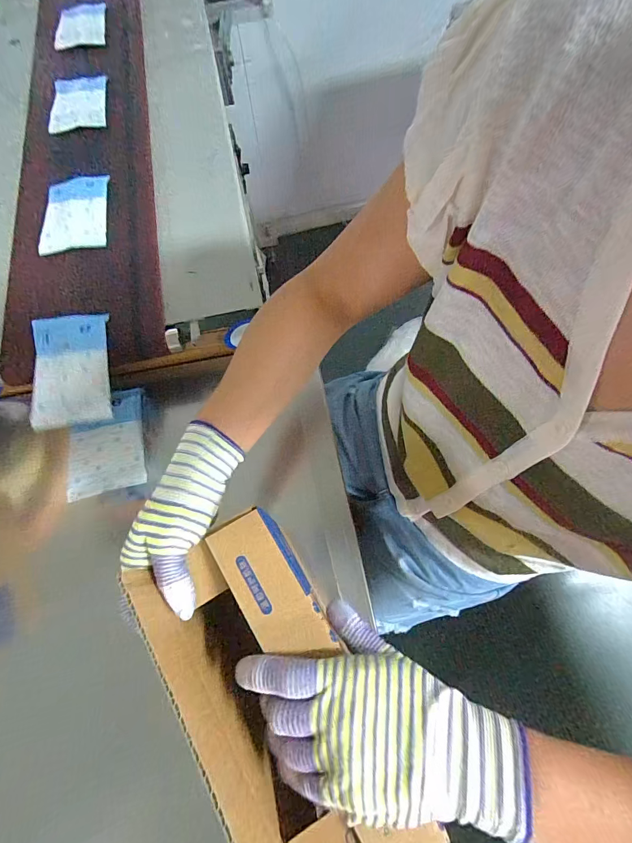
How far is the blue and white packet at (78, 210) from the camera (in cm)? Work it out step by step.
Endpoints: (73, 178), (73, 251)
Physical size ~ 10.0 cm
Size in pixels = 251 - 178 = 73 px
Focal length ~ 380 px
Depth = focal length * physical size / size in pixels = 380 * 10.0 / 73 = 52.1 cm
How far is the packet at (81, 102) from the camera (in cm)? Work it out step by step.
Endpoints: (50, 111), (106, 111)
Physical size ~ 9.1 cm
Size in pixels = 106 - 50 = 56 px
Depth = focal length * physical size / size in pixels = 380 * 9.1 / 56 = 61.8 cm
